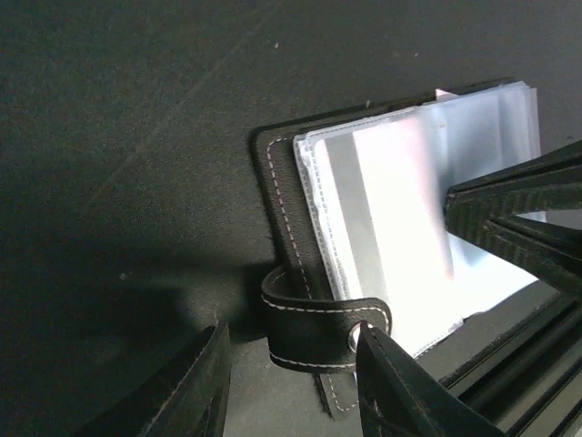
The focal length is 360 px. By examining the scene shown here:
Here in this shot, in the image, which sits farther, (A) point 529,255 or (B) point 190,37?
(A) point 529,255

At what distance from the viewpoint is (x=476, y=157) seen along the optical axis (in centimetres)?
15.7

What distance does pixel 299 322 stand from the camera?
9.8 cm

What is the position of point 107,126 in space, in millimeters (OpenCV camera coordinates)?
(-46, -24, 89)

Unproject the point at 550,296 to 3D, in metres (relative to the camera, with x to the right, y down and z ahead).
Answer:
(0.160, 0.046, 0.219)

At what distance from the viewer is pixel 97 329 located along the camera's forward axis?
0.089 meters

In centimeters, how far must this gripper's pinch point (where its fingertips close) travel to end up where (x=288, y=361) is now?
0.8

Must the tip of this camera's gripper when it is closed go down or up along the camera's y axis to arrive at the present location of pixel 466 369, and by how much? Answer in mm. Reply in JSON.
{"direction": "down", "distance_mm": 52}

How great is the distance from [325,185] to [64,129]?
73 mm

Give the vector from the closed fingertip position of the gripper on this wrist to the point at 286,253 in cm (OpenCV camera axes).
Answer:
(-0.2, -2.3, 1.8)

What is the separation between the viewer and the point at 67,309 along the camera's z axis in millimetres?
85

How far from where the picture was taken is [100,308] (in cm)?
8.9

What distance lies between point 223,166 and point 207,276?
3.2 cm

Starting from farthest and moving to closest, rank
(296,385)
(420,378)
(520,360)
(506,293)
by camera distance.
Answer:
(520,360) > (506,293) > (296,385) > (420,378)

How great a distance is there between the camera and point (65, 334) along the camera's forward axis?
0.085 meters

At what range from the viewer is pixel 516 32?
19.0 cm

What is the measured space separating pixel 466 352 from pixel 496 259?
0.156 feet

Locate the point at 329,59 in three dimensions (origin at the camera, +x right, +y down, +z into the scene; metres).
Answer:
(0.013, -0.057, 0.125)

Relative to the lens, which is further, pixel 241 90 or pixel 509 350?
pixel 509 350

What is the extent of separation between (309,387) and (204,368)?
2.63 inches

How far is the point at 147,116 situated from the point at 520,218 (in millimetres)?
146

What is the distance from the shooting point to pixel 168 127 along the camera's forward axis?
0.317 ft

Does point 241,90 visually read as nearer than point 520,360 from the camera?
Yes

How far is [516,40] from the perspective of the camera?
19.0cm

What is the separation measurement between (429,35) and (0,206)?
16.4 centimetres

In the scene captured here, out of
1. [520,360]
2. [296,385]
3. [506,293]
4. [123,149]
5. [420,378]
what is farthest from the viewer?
[520,360]

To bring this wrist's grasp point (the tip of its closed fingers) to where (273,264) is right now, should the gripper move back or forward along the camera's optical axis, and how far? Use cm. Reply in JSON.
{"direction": "forward", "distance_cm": 1.9}
